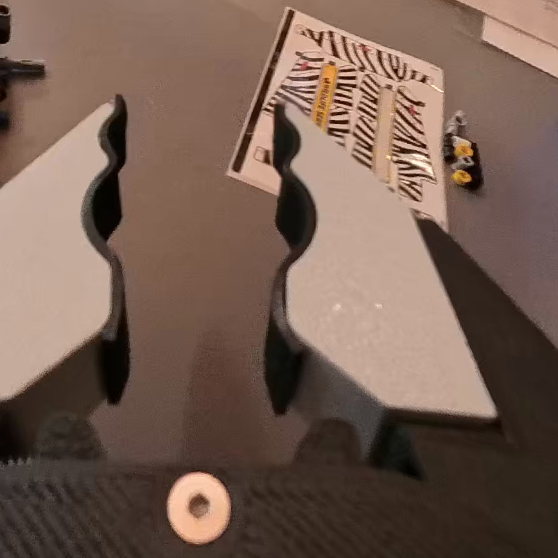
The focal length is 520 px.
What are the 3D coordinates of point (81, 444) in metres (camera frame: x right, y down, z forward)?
(-0.023, 0.018, 0.062)

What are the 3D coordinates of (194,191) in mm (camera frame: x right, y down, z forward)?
(-37, -38, 215)

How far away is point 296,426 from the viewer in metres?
0.19

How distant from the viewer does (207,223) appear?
8.31 inches

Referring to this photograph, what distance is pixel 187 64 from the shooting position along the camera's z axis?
246 millimetres

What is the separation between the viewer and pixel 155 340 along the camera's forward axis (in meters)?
0.18

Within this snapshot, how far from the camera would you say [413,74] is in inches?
12.18

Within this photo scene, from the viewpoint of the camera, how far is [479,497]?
0.07 meters

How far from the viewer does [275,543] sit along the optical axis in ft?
0.18

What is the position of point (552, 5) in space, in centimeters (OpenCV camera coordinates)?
(22.5, -23.0, 42.5)

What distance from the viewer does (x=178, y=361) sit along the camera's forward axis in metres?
0.18

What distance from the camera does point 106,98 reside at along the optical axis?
218 millimetres
